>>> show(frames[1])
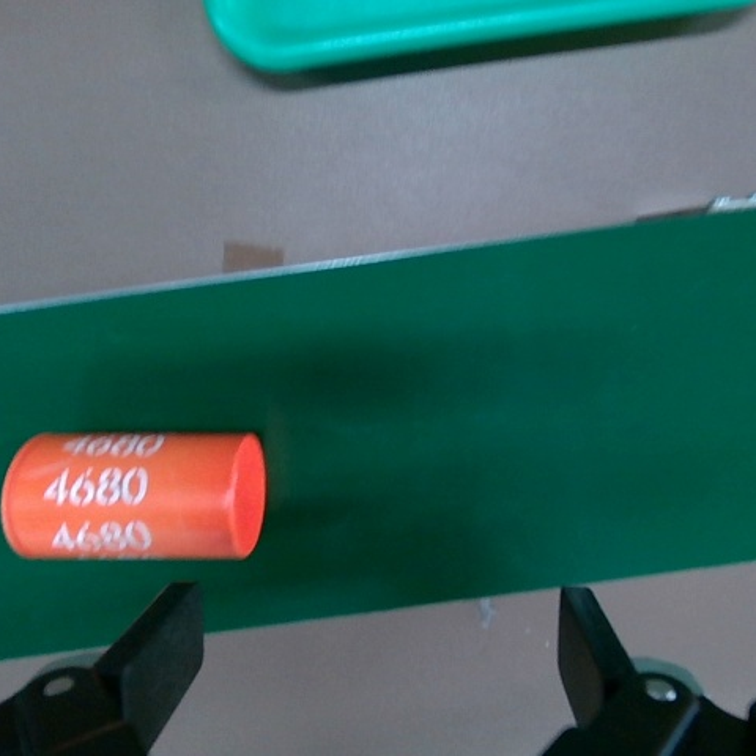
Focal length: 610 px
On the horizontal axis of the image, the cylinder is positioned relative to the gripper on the left.
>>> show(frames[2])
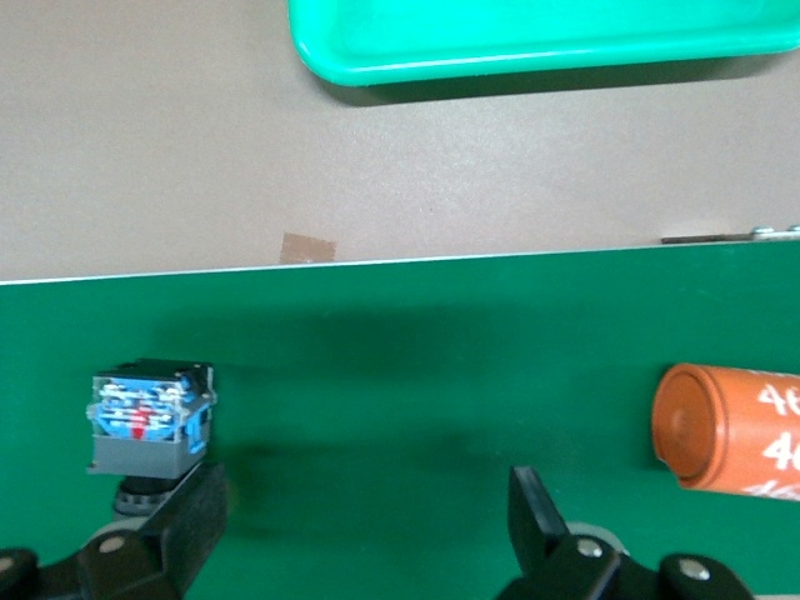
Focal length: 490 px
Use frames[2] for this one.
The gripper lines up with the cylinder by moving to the right.
